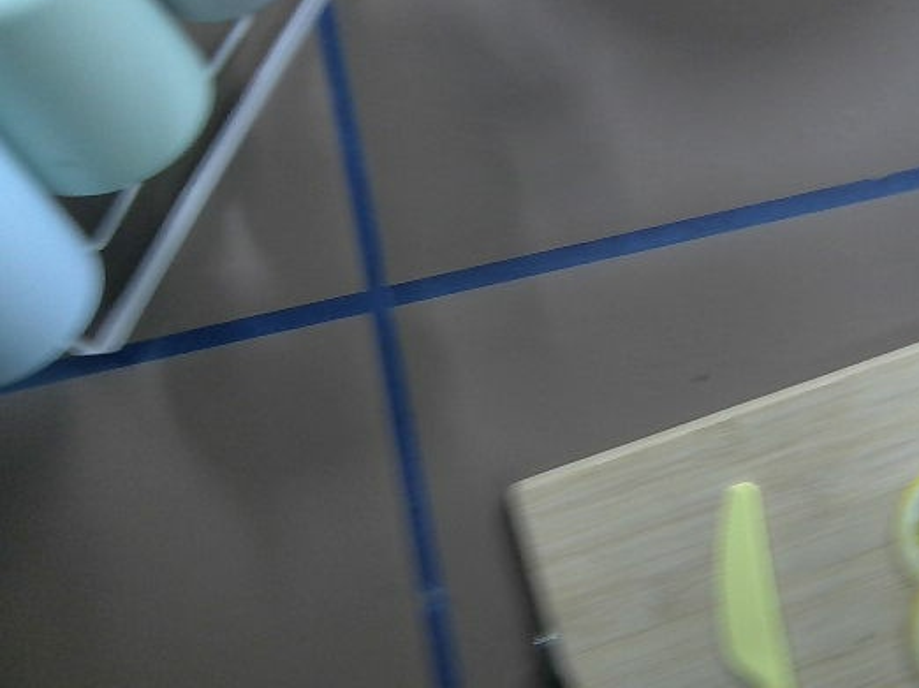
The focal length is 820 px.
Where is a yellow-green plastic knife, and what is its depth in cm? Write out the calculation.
Location: (754, 593)
Edge pixels: (715, 594), (775, 583)
Size in pixels = √((775 − 715)² + (594 − 583)²) = 61 px
Physical size ≈ 2.7 cm
Distance from the camera = focal length × physical size ÷ size in pixels = 820 × 2.7 ÷ 61 = 36.3 cm
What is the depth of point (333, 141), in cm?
38.2
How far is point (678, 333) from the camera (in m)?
0.375
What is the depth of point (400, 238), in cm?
37.8
